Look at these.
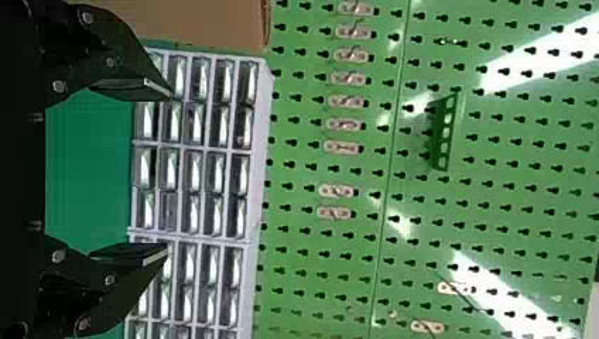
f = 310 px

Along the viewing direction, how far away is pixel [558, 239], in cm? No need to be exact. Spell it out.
seventy-five centimetres
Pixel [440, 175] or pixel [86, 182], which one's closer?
pixel [86, 182]
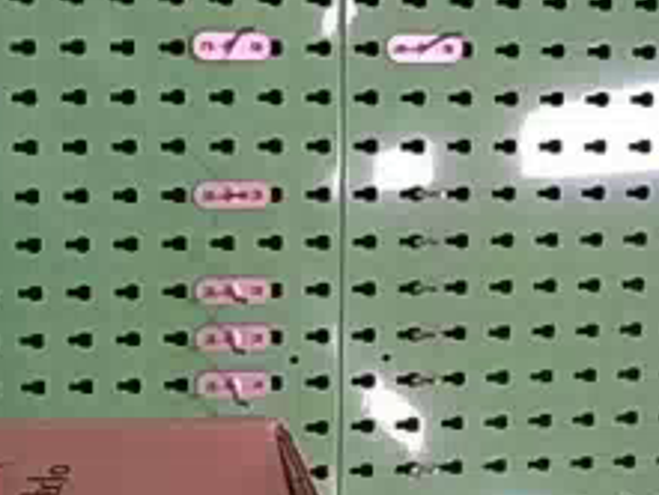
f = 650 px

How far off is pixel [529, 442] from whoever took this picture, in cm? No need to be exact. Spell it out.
eighty-three centimetres
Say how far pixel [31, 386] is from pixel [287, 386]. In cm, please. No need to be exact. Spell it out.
thirty centimetres
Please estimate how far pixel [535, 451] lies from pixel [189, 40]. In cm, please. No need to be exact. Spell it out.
sixty-four centimetres
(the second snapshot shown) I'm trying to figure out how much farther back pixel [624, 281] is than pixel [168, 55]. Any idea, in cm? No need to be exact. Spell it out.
fifteen centimetres
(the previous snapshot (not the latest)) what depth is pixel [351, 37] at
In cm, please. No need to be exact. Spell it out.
seventy-four centimetres
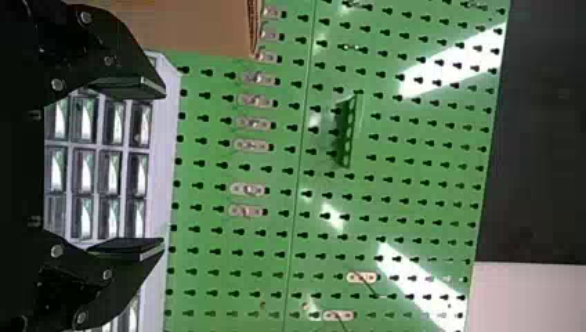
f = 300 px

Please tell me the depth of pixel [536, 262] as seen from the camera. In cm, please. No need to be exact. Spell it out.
one hundred six centimetres
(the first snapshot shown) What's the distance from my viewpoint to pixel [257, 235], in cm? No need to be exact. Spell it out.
seventy-six centimetres
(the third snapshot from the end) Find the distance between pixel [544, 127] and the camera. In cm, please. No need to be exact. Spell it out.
seventy-three centimetres
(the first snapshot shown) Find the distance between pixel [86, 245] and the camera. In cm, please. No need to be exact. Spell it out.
forty-nine centimetres
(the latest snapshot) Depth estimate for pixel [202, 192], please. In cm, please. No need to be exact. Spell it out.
seventy-four centimetres
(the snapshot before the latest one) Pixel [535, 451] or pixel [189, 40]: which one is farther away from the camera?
pixel [535, 451]
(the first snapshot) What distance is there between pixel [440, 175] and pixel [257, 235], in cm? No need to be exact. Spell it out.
forty-seven centimetres
